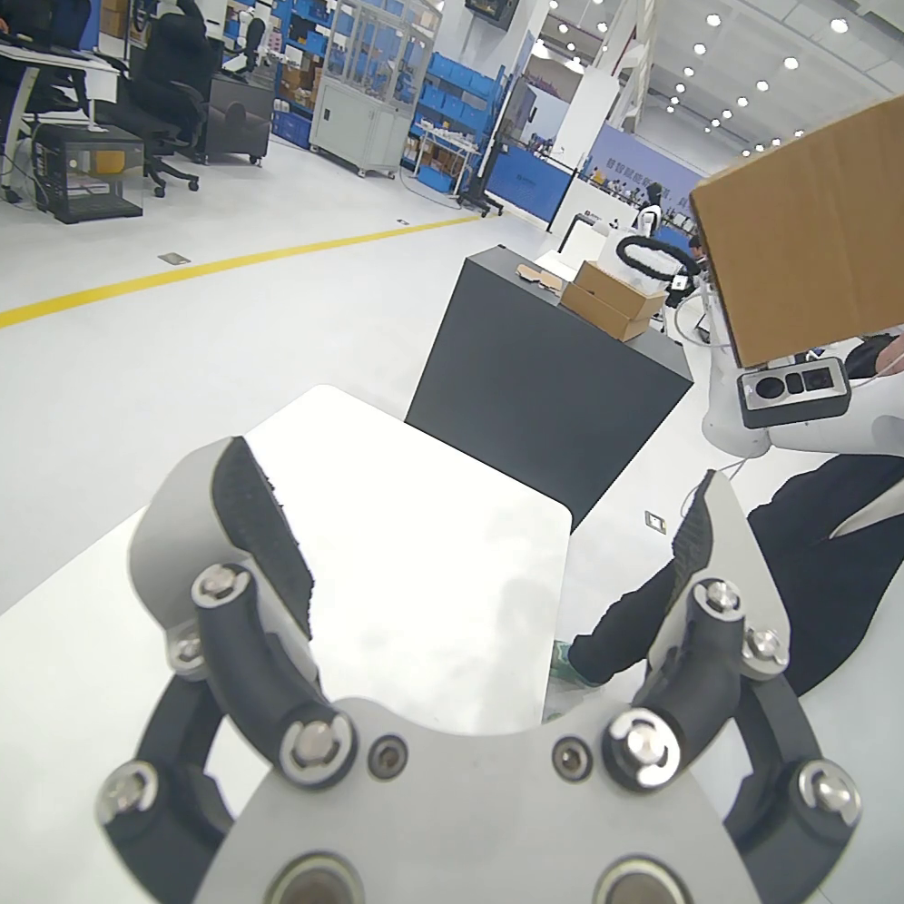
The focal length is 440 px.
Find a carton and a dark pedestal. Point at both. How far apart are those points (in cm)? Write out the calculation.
Carton: pixel (830, 228), depth ≈ 15.0 cm
Dark pedestal: pixel (542, 378), depth ≈ 129.2 cm
Difference across the image ≈ 14.9 cm
Depth difference = 129.2 - 15.0 = 114.2 cm
Distance = √(difference across the image² + depth difference²) = √(14.9² + 114.2²) = 115.2 cm
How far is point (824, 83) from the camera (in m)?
5.083
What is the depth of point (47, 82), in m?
1.905
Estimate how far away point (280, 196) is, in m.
3.569
